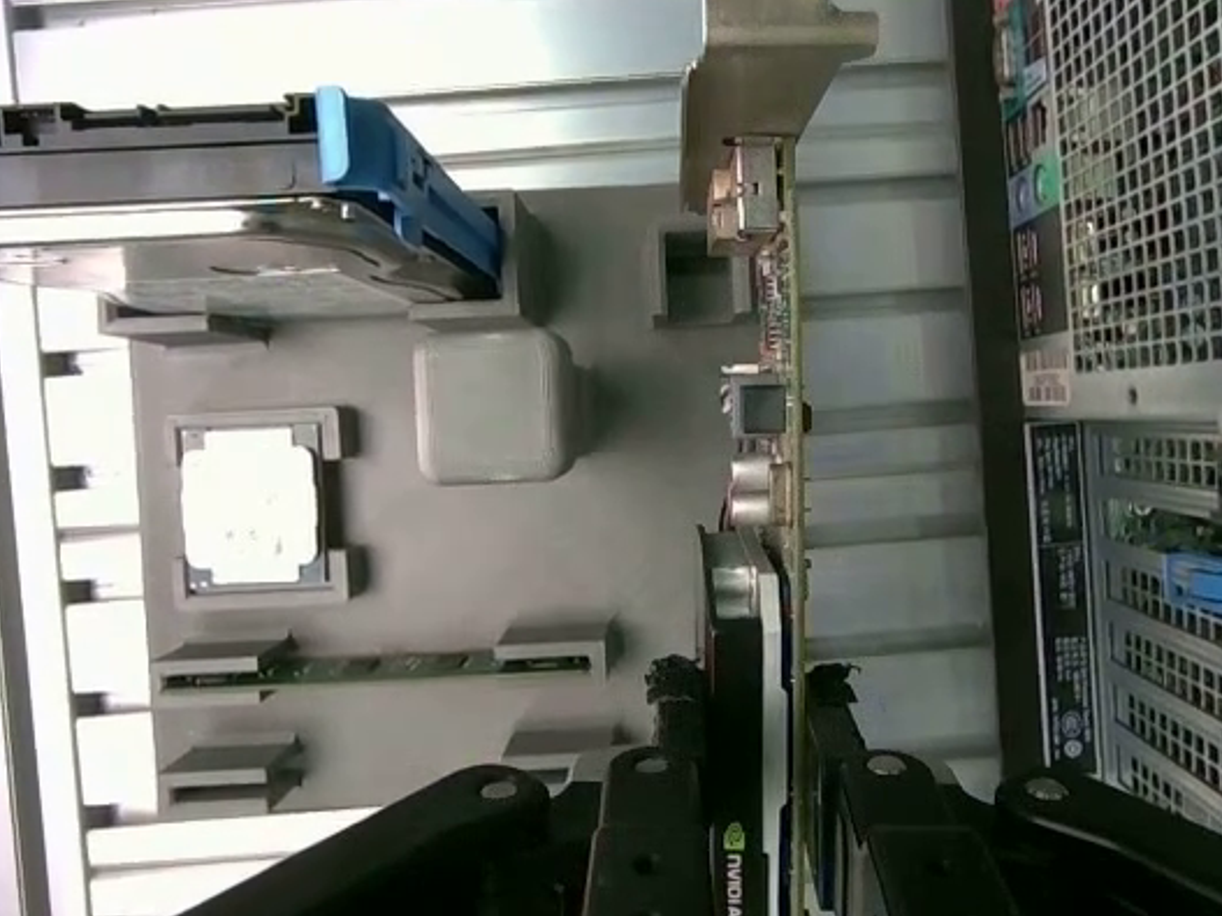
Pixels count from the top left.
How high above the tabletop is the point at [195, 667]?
1.3 inches.

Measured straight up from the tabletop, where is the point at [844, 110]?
0.0 inches.

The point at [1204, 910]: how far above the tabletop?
9.2 inches.

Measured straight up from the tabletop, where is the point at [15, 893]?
0.0 inches.

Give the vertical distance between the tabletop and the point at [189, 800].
1.2 inches.

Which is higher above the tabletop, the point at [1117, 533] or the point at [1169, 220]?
The point at [1169, 220].

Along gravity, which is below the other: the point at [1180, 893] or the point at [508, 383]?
The point at [508, 383].

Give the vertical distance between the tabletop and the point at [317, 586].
0.8 inches.

